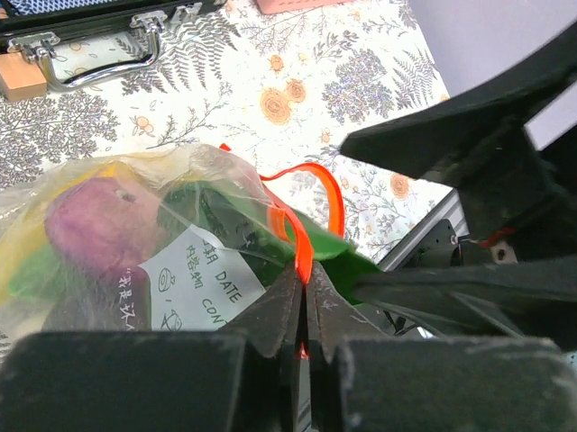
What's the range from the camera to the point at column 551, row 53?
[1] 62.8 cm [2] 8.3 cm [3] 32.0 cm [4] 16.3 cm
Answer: [4]
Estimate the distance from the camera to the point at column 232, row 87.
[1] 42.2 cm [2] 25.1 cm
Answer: [1]
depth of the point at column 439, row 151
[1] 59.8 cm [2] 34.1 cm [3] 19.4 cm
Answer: [3]
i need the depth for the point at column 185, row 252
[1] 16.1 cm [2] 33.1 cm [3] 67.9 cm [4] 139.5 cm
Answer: [1]
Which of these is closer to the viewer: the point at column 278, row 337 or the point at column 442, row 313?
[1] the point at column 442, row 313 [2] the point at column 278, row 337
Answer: [2]
